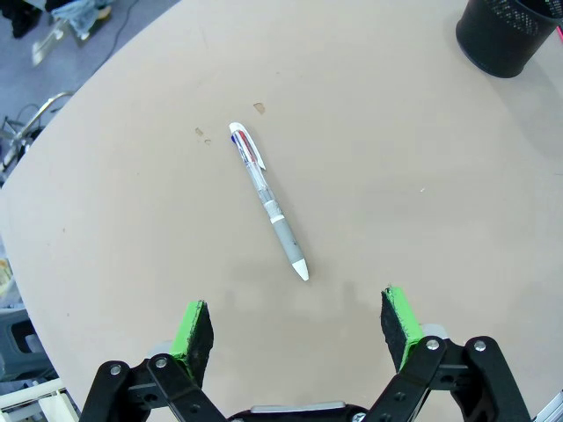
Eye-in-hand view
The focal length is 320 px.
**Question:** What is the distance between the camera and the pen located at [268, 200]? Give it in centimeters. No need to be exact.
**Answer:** It's roughly 25 cm from the lens.

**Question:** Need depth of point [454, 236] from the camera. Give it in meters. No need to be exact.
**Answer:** I'd estimate 0.23 m.

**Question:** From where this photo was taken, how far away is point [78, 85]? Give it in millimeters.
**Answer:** Around 1390 mm.

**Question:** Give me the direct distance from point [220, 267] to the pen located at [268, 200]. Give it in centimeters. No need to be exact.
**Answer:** About 7 cm, straight-line.

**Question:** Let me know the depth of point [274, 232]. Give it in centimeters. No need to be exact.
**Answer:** Roughly 25 cm from the viewpoint.

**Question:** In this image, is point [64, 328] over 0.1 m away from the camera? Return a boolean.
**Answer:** true

